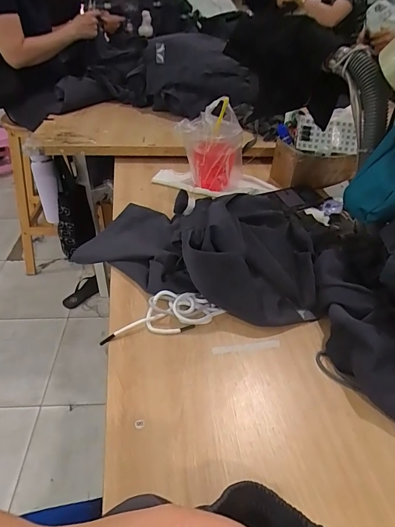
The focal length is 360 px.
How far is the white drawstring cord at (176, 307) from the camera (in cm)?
54.0
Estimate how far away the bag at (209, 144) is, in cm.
83.5
